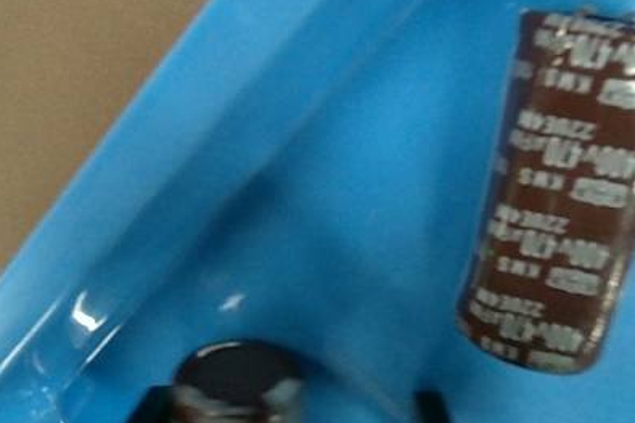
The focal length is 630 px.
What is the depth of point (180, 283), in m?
0.150
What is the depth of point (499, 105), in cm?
12.3
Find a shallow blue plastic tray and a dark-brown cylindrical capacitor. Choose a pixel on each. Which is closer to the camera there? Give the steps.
Shallow blue plastic tray: pixel (285, 192), depth ~ 13.7 cm
Dark-brown cylindrical capacitor: pixel (595, 92), depth ~ 9.4 cm
Depths: 9.4 < 13.7
Answer: dark-brown cylindrical capacitor
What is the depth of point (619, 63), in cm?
9.1
